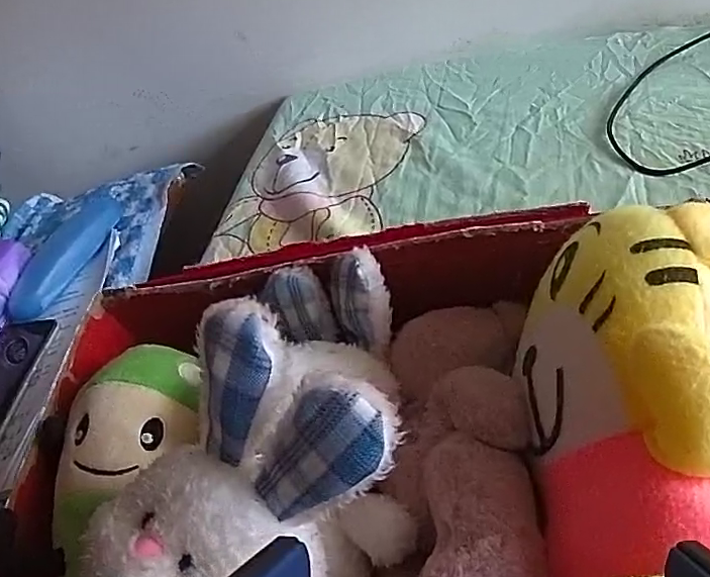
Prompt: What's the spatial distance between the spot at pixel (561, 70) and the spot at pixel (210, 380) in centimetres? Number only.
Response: 50.5

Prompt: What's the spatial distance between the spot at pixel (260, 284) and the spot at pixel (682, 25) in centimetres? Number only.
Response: 49.9

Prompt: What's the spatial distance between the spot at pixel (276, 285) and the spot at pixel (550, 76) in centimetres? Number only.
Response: 40.0

